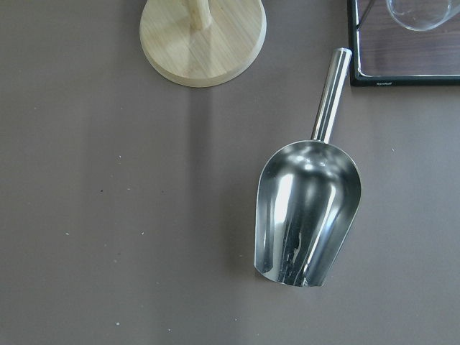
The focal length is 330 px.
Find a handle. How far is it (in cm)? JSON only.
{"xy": [341, 59], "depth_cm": 31.8}
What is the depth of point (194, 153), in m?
0.376
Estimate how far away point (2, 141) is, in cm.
39.5
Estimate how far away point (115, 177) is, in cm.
37.8
